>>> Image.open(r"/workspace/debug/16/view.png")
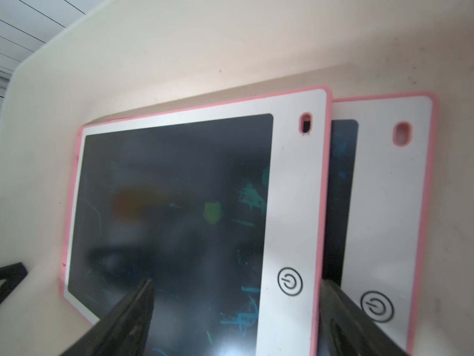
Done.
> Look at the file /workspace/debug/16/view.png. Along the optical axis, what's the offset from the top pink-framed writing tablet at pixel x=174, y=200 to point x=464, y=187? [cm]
-5.8cm
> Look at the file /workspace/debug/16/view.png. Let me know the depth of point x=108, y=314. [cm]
6.9cm
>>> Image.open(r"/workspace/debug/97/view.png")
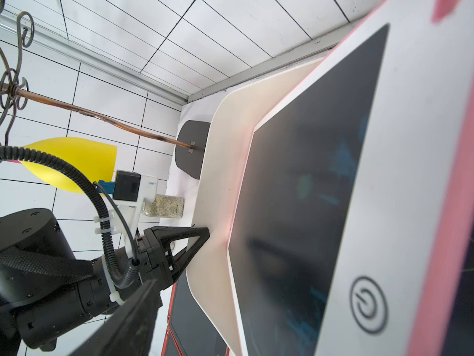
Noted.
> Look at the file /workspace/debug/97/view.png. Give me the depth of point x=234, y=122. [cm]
28.8cm
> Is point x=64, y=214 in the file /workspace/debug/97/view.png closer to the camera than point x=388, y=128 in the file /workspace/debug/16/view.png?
no
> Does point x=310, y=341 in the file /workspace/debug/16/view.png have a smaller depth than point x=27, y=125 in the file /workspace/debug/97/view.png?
yes
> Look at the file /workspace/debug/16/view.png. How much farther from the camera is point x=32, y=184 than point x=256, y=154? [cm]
10.3cm
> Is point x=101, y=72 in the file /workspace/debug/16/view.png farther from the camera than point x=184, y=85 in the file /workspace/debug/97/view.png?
no
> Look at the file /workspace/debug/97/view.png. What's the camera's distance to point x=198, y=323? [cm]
36.8cm
